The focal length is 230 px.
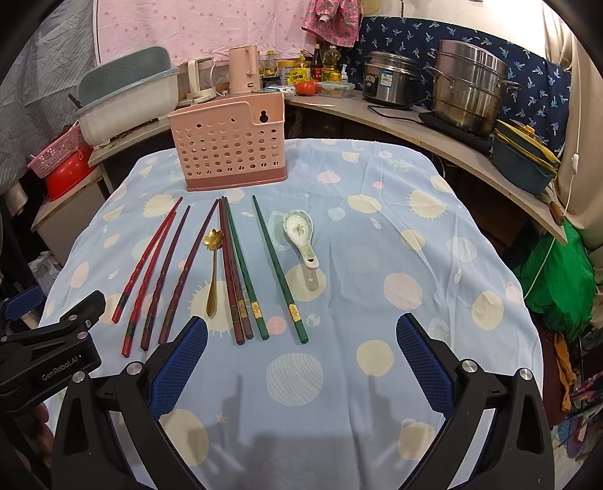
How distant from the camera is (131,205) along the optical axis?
13.47 inches

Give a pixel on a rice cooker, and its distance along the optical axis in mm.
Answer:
(390,81), 723 mm

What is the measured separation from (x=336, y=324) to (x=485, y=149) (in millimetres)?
763

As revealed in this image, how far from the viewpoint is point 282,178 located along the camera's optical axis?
0.38 metres

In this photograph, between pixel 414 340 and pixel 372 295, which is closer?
pixel 414 340

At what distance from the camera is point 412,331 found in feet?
0.31

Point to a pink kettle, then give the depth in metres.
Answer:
[245, 69], 0.771 metres

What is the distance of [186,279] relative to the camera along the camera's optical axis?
9.65 inches

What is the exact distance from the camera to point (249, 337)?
200 mm

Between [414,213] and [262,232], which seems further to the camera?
[414,213]

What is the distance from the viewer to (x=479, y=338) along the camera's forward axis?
18.5 cm

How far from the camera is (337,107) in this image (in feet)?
2.39

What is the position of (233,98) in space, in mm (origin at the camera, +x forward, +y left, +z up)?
(314, 117, 258)

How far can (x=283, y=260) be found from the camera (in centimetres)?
26.5

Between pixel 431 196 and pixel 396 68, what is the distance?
2.508ft

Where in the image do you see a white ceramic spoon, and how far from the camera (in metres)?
(302, 235), 0.289 metres

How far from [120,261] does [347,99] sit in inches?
41.25

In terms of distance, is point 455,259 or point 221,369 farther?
point 455,259

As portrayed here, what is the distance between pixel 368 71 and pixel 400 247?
937mm

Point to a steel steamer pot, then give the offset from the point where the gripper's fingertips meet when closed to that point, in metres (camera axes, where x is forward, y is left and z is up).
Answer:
(467, 84), offset (0.317, -0.512, 0.567)

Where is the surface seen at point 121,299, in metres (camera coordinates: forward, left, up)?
(0.215, 0.219, -0.055)

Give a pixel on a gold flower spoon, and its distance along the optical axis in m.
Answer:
[213,271], 0.253 m

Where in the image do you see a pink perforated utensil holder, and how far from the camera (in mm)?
[227,147], 327 mm
